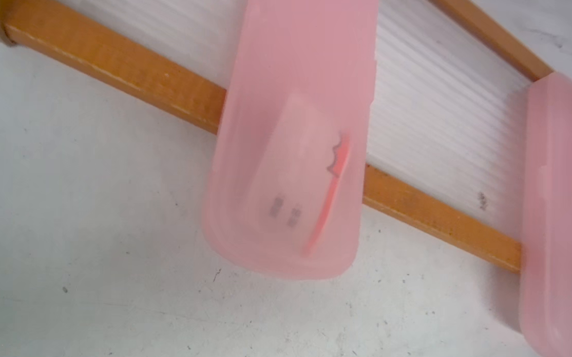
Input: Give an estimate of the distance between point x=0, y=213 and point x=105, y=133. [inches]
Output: ~2.0 inches
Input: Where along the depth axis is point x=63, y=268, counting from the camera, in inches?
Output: It's about 5.3 inches away.
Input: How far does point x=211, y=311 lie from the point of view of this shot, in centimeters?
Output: The depth is 16.1 centimeters.
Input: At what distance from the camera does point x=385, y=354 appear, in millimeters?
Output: It's 207 millimeters away.
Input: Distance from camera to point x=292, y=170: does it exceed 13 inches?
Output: No
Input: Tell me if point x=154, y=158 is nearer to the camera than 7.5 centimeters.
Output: No
